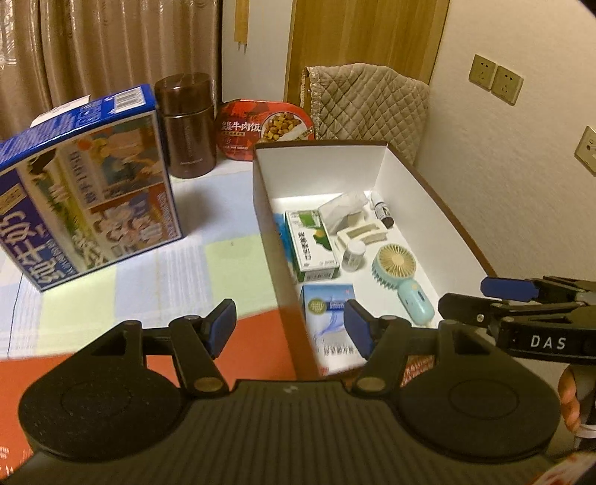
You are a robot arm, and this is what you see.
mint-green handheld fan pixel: (400, 274)
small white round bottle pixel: (353, 256)
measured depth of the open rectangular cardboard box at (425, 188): 38 cm
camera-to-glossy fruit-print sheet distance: can't see any glossy fruit-print sheet
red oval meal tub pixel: (266, 128)
